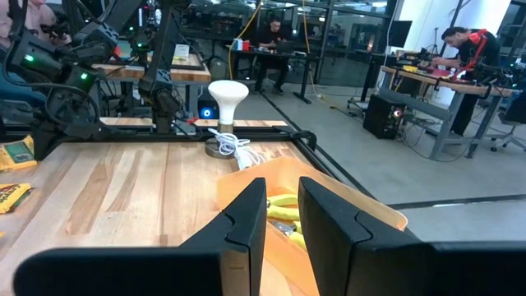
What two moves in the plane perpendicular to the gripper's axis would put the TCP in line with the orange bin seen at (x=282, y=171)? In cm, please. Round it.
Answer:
3 centimetres right; 19 centimetres down.
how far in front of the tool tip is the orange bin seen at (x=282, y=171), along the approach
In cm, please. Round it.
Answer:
40 centimetres.
